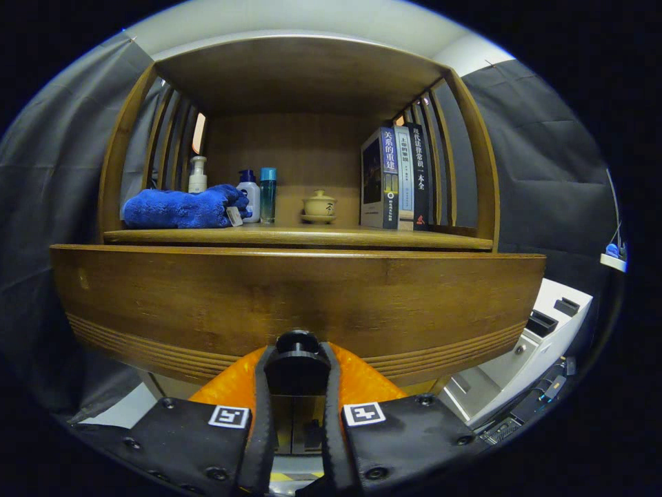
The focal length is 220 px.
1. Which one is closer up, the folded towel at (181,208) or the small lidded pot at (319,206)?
the folded towel
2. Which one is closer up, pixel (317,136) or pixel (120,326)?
pixel (120,326)
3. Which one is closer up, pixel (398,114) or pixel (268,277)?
pixel (268,277)
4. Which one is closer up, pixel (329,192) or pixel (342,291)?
pixel (342,291)
